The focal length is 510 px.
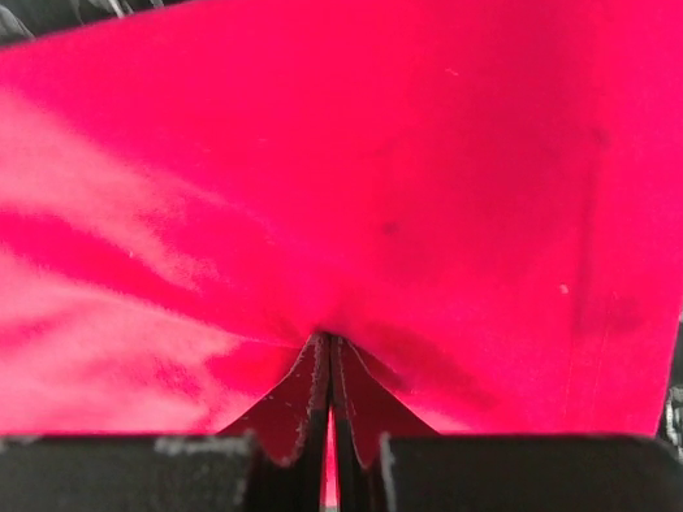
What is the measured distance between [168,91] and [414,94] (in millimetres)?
54

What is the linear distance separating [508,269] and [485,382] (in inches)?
1.33

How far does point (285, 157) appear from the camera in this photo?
0.12m

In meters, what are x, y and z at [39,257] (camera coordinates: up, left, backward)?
(-0.001, 0.085, -0.141)

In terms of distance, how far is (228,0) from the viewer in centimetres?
10.4

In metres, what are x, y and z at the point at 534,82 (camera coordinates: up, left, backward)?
(0.035, -0.039, -0.104)

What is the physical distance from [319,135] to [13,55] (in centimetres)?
7.2

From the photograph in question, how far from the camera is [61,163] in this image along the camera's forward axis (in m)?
0.13

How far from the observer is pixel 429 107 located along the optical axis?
10.9 centimetres

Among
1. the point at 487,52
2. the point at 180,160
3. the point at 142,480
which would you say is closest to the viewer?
the point at 142,480

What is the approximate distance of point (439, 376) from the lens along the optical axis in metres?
0.14

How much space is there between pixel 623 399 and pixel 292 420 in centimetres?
10.2

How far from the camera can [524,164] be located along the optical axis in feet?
0.37

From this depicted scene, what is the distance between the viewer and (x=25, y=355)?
0.526 feet

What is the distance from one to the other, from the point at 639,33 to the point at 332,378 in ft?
0.29

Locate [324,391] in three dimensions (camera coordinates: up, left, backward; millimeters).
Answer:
(-27, 3, -99)

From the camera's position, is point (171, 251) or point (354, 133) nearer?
point (354, 133)

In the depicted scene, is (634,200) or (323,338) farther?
(323,338)

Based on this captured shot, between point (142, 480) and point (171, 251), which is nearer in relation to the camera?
point (142, 480)

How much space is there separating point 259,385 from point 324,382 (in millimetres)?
50

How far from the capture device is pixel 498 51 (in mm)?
102

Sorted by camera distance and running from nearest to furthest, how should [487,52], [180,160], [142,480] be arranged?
[142,480], [487,52], [180,160]

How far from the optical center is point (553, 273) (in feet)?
0.40
